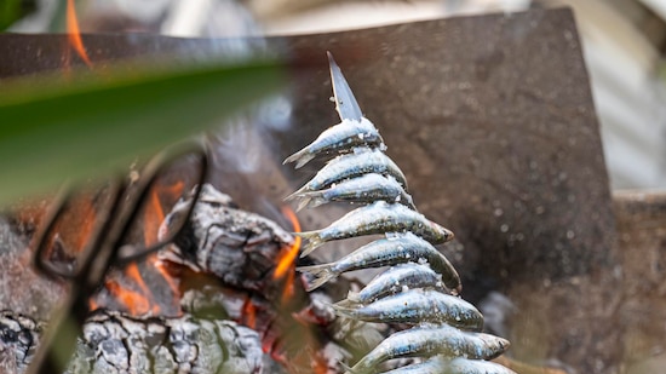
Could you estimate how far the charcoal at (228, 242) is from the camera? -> Approximately 153 centimetres.
